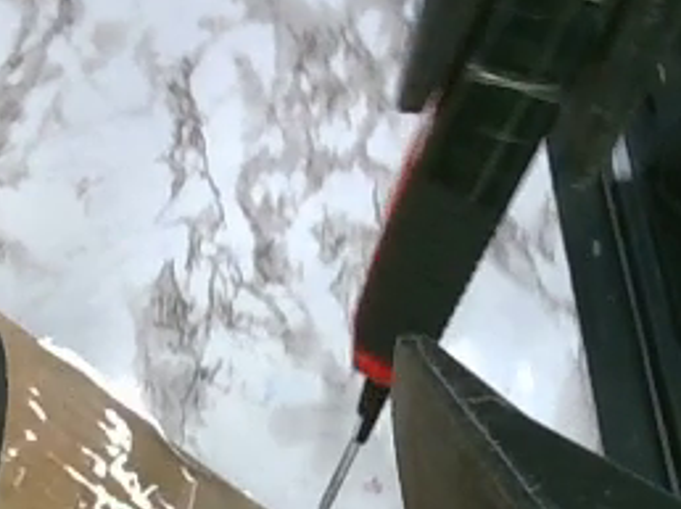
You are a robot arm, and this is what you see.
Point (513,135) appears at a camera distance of 15.2 cm.
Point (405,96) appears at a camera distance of 15.6 cm.
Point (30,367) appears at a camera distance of 28.9 cm.
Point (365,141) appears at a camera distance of 58.6 cm.
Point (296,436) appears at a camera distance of 48.5 cm.
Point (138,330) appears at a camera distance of 50.6 cm.
